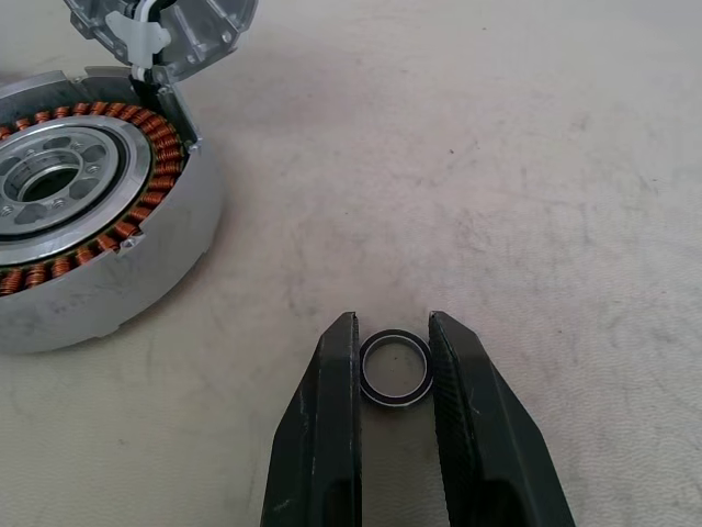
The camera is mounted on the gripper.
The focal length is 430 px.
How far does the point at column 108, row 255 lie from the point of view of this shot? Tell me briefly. About 98 mm.
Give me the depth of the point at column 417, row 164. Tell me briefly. Estimated at 151 mm.
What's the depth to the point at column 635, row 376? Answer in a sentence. The camera is 104 mm from the point at column 635, row 376.
